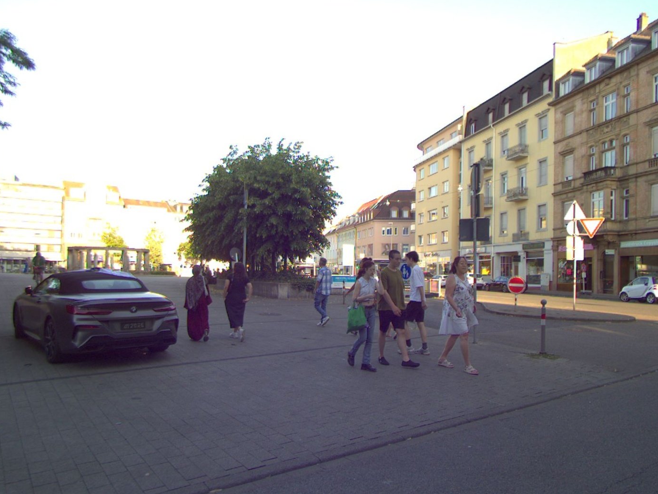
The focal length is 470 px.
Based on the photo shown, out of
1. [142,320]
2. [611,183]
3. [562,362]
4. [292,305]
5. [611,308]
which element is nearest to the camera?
[142,320]

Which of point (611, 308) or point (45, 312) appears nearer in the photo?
point (45, 312)

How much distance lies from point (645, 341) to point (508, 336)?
2875 mm

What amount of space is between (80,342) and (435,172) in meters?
61.8

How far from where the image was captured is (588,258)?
39319 mm

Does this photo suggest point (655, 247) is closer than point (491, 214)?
Yes

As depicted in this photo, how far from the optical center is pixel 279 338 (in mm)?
9337

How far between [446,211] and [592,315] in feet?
152

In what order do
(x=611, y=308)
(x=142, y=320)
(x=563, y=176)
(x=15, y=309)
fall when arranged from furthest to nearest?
(x=563, y=176)
(x=611, y=308)
(x=15, y=309)
(x=142, y=320)

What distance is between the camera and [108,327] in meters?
6.76

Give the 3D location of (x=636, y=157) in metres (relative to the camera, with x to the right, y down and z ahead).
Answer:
(21.43, -5.99, 34.29)

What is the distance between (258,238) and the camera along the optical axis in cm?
2233

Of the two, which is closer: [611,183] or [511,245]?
[611,183]

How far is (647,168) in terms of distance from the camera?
109ft

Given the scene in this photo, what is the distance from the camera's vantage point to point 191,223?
2692 cm

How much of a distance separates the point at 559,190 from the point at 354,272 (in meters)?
39.6

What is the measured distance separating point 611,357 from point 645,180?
1214 inches

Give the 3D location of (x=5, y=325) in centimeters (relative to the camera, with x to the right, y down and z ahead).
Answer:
(-699, 162, 971)

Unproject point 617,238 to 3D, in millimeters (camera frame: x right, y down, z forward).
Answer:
(21036, -549, 35594)

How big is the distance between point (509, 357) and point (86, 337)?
22.1 feet

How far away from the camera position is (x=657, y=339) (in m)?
11.0

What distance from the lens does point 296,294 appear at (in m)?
21.2

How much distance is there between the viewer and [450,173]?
6078 centimetres
